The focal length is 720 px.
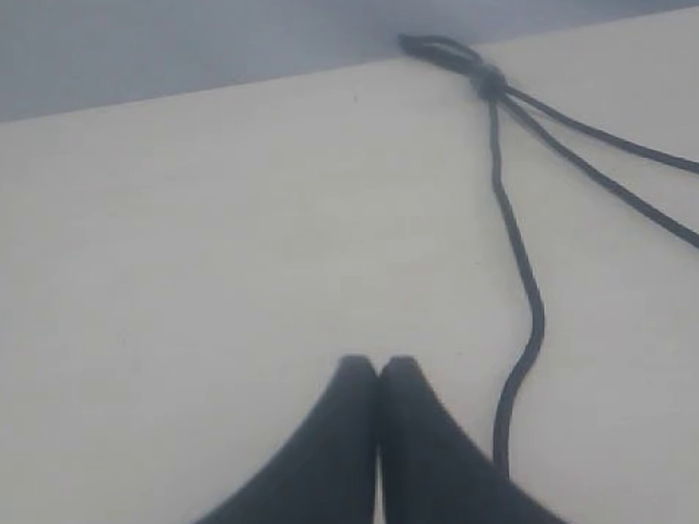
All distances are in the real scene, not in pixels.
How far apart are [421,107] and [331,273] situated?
22.8 cm

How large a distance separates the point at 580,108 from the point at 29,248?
417 mm

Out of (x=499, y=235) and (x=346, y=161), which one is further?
(x=346, y=161)

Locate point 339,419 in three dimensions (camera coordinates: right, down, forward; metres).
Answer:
(-0.001, 0.020, 0.094)

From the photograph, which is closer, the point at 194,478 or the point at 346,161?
the point at 194,478

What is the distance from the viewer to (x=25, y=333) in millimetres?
420

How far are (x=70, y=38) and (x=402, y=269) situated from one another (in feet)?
1.290

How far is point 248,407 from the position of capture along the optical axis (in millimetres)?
357

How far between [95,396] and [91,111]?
1.181 ft

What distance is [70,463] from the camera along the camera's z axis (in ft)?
1.125

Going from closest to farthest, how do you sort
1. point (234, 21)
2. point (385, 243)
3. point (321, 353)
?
point (321, 353), point (385, 243), point (234, 21)

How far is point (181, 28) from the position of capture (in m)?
0.639

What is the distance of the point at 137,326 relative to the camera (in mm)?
414

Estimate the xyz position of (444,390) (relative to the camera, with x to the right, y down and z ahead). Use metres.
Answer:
(0.046, 0.062, 0.350)

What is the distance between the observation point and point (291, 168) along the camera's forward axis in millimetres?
540

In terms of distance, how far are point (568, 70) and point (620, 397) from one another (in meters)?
0.374

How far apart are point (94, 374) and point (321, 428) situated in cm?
32.5

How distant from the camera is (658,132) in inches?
20.49

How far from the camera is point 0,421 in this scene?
36.9cm

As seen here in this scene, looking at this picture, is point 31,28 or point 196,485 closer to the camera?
point 196,485

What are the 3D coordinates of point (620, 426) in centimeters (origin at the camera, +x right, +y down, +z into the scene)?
(12.1, 7.3, 32.0)

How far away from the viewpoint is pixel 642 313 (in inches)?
14.85

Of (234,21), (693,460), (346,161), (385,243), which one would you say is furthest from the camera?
(234,21)
